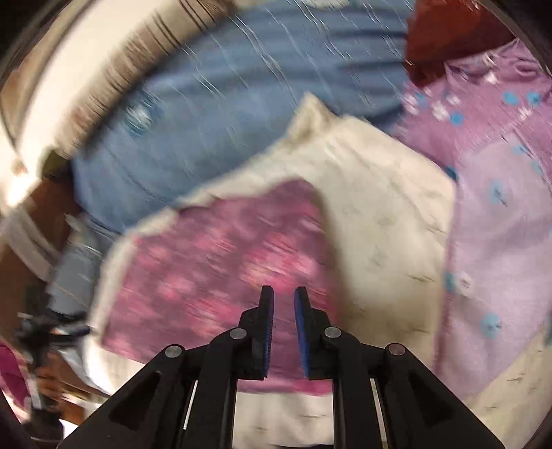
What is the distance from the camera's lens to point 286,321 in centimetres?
17.0

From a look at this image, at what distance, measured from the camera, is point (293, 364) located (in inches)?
5.63

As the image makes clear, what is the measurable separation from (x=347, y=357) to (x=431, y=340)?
0.427 ft

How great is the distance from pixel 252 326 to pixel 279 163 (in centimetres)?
34.5

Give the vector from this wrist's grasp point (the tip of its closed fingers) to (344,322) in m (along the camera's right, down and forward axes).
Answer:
(0.055, 0.041, 0.043)

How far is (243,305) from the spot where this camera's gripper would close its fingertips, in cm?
8.6

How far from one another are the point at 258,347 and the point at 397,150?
30.3 cm

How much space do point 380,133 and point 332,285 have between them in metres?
0.26

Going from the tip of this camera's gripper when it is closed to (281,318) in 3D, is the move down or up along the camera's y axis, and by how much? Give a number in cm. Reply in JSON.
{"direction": "down", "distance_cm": 3.5}

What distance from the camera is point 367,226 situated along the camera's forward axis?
211 millimetres

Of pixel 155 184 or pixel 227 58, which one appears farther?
pixel 155 184

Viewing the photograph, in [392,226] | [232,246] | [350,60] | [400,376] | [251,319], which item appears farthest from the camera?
[350,60]

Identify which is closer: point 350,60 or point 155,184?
point 350,60

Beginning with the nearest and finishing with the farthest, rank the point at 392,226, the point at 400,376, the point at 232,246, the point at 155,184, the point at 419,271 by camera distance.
the point at 400,376 < the point at 419,271 < the point at 392,226 < the point at 232,246 < the point at 155,184

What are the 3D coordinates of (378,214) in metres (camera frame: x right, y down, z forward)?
(0.105, -0.022, 0.213)

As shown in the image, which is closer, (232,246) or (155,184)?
(232,246)

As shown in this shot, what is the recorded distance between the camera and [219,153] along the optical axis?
0.48m

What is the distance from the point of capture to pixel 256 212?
0.925 feet

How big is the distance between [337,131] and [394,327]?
13.43 inches

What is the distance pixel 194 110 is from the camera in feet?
1.45

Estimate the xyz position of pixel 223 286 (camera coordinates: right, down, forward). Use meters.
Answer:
(-0.063, 0.057, 0.227)

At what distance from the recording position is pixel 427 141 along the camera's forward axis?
0.919 ft

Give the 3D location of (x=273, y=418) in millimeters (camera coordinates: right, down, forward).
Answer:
(-6, 175, 150)

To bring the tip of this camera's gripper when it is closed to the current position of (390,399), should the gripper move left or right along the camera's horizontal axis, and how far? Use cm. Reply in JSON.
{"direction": "right", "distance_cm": 3.3}

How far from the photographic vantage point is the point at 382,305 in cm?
16.6

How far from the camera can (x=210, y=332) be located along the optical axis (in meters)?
0.20

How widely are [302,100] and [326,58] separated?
0.12 m
